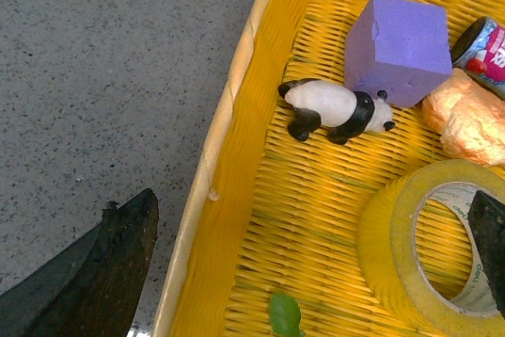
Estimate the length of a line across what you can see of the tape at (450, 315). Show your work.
True size ≈ 10.7 cm
Edge pixels: (426, 327), (457, 160)
Apparent size = √((457 − 426)² + (327 − 160)²) = 170 px
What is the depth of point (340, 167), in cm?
29.0
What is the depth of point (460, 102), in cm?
27.5
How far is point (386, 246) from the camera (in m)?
0.23
